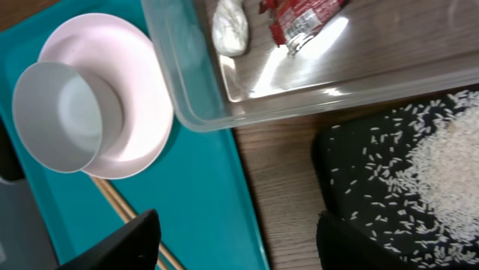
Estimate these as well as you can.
pixel of the black tray: <344, 157>
axial distance tip to the white plate: 19.8 cm
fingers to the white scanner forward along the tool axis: no white scanner visible
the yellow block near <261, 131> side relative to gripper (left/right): yellow block not visible
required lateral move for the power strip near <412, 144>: not in this picture
